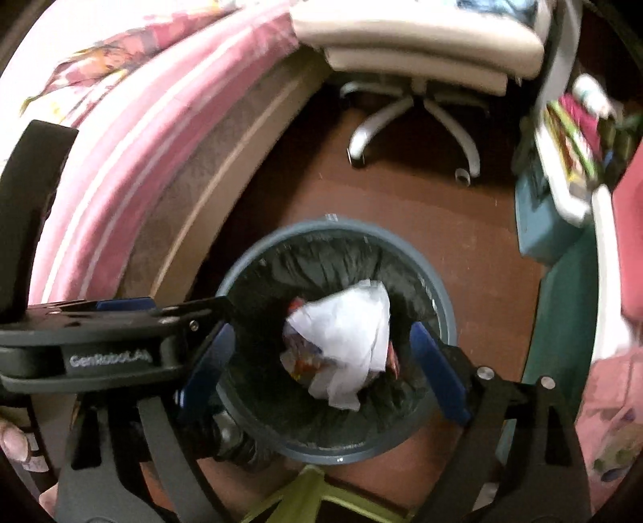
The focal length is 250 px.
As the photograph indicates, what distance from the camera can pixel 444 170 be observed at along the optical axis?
649mm

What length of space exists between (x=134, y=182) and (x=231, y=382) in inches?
12.39

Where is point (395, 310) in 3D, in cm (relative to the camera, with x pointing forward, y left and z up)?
(34.3, -10.5, -7.5)

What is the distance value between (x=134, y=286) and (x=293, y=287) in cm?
26.9

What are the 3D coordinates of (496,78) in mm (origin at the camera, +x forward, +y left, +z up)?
(274, -316, 326)

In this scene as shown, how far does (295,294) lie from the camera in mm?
386

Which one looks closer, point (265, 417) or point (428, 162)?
point (265, 417)

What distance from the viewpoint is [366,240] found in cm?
28.9

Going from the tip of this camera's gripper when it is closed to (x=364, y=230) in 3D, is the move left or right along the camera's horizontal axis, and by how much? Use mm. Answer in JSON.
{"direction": "right", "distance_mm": 45}

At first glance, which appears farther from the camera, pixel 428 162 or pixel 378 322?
pixel 428 162

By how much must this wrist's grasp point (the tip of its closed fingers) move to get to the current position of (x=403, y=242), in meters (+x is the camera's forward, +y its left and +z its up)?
(0.131, -0.086, 0.054)

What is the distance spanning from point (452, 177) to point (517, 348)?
1.657 feet

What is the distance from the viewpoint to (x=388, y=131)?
29.56 inches

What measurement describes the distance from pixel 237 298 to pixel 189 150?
28.1 centimetres

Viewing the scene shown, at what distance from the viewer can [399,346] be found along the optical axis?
1.107 feet

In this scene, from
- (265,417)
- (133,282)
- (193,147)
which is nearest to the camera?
(265,417)

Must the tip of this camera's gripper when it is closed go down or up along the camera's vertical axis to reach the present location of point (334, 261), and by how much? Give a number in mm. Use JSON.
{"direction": "up", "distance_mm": 32}

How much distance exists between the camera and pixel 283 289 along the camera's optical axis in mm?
360

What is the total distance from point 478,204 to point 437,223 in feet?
0.501

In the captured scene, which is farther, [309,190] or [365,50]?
[309,190]

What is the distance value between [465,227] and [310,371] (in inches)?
20.19

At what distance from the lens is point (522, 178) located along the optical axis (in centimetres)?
50.2

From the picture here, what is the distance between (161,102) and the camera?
29.0cm

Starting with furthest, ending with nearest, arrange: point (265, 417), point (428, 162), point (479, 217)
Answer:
point (428, 162)
point (479, 217)
point (265, 417)

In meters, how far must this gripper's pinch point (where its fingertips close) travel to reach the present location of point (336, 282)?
0.267

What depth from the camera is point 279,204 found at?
704 mm

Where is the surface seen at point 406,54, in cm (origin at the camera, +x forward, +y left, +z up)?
(31.1, -14.8, 36.2)
